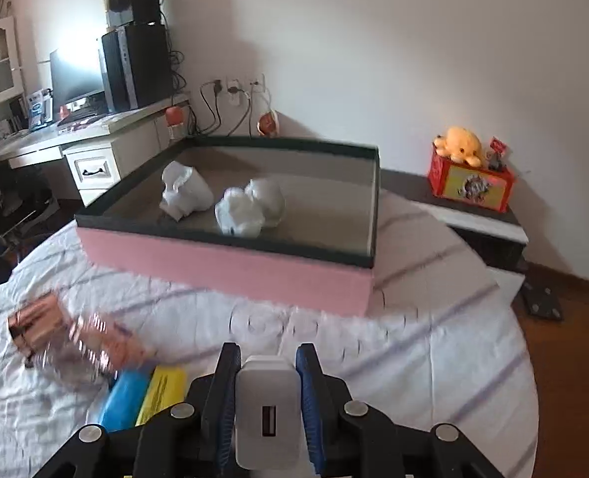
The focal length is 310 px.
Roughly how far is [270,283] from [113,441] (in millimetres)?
171

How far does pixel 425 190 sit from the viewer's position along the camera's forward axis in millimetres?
1115

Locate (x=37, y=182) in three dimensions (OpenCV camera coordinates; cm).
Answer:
(-150.7, -40.0, 133.3)

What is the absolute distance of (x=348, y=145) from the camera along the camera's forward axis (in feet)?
1.243

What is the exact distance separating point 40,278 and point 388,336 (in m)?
0.347

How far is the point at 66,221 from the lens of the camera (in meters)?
1.692

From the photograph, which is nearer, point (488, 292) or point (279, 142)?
point (488, 292)

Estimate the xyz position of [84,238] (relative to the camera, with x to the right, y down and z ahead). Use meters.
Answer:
(-0.207, -0.006, 0.254)

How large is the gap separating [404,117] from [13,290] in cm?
131.0

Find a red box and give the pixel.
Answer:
(471,186)

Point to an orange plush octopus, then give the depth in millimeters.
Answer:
[460, 145], 954 millimeters

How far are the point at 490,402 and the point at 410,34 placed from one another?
1246 millimetres

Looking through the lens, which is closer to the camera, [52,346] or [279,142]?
[52,346]

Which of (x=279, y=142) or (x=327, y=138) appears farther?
(x=327, y=138)

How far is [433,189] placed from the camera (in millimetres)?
1120

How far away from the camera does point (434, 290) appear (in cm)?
24.2

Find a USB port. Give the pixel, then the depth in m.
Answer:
(267,420), 0.085 m

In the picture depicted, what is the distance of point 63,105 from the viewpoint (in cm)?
125.3

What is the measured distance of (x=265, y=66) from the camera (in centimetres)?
114.9

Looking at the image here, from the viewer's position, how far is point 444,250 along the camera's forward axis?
0.940 feet

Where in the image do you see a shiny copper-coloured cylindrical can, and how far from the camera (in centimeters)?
(33, 326), 16.1 centimeters
